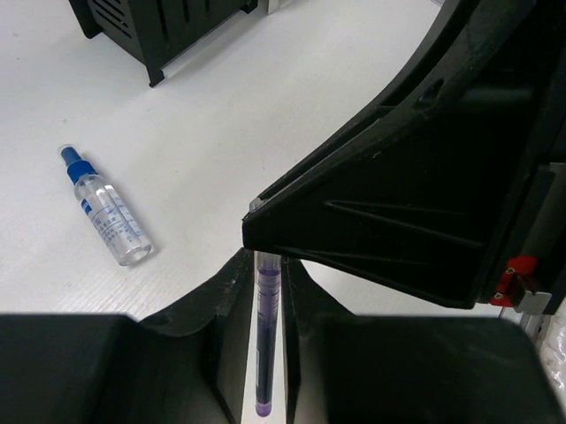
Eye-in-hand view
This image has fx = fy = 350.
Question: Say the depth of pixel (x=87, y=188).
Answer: Pixel (x=87, y=188) sits about 30.9 cm away.

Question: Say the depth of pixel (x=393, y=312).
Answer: Pixel (x=393, y=312) sits about 33.8 cm away.

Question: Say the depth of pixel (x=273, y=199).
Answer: Pixel (x=273, y=199) sits about 12.1 cm away.

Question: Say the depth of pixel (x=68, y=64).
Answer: Pixel (x=68, y=64) sits about 38.0 cm away.

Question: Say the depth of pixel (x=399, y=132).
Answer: Pixel (x=399, y=132) sits about 9.1 cm away.

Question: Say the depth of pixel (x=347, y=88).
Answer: Pixel (x=347, y=88) sits about 42.6 cm away.

